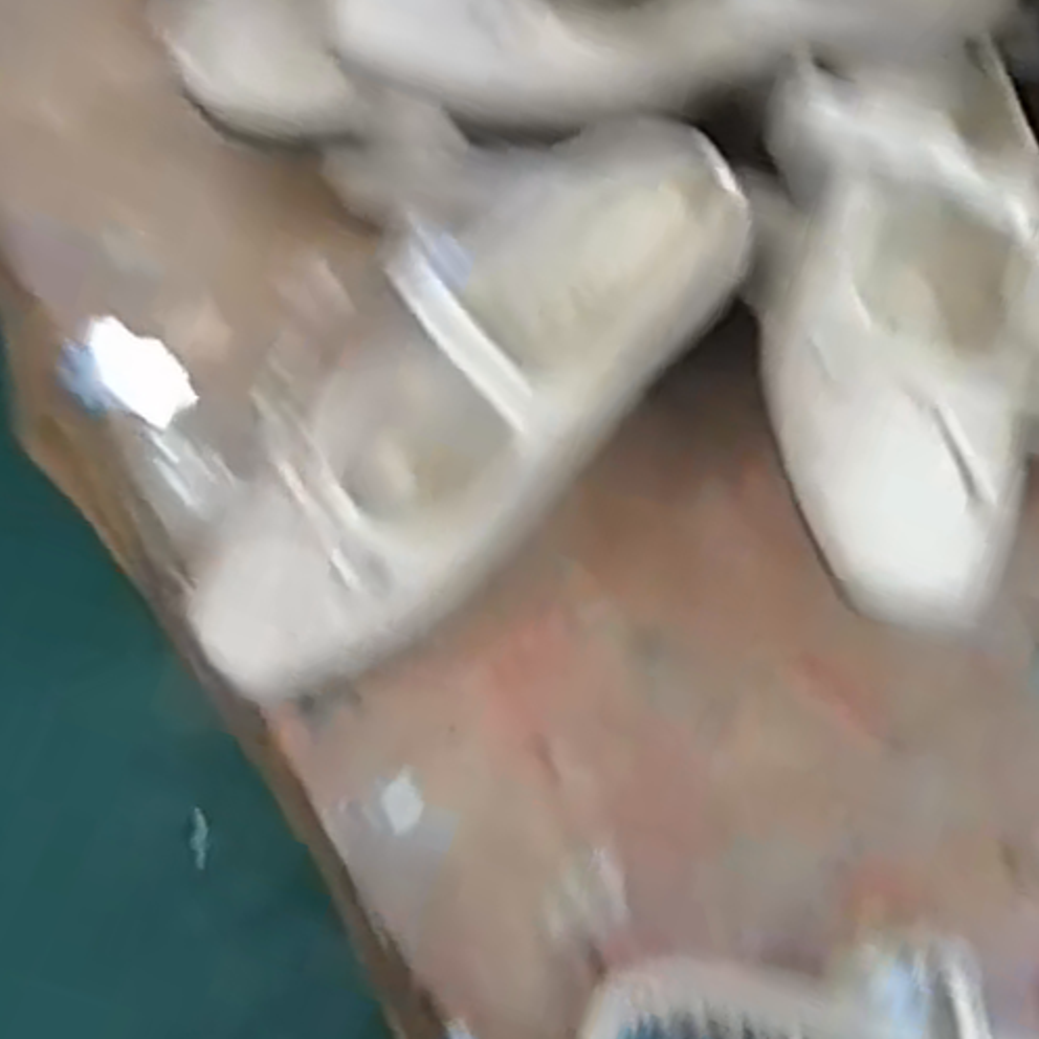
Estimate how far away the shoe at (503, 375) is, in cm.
50.4
